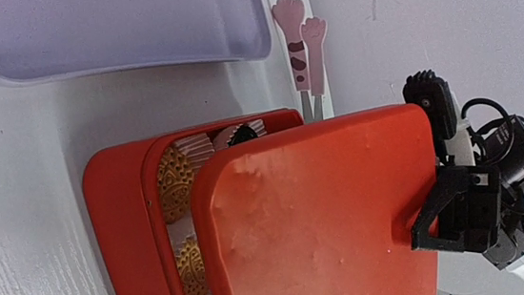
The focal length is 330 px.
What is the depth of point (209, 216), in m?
0.12
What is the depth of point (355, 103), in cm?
55.5
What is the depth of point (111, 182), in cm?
15.0
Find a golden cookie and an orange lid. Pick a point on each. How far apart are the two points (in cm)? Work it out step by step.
Golden cookie: at (175, 174), depth ≈ 21.0 cm
Orange lid: at (305, 210), depth ≈ 14.7 cm
Offset in the image plane ≈ 7.1 cm
Depth offset = 21.0 - 14.7 = 6.3 cm
Straight-line distance = √(offset in the image plane² + depth offset²) = √(7.1² + 6.3²) = 9.5 cm
